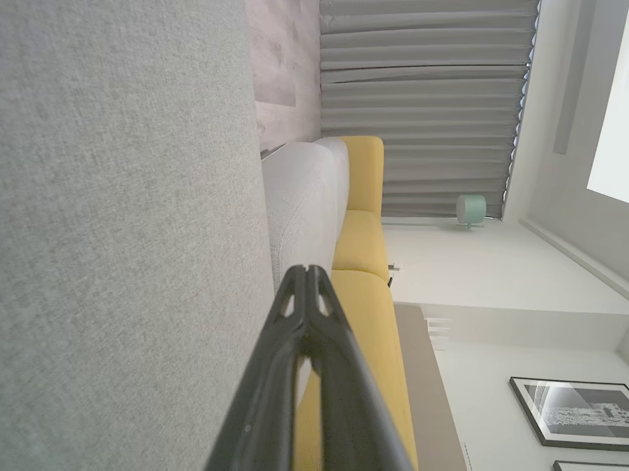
What's the depth to the surface at 508,186 (feet)?
Answer:
11.3 feet
When you look at this picture and think about how far things are from the camera, which would you say is nearer, the surface at 417,21 or the surface at 319,279?
Answer:
the surface at 319,279
Estimate the distance from the camera to the surface at 605,44. I need it in feet.
Answer:
8.1 feet
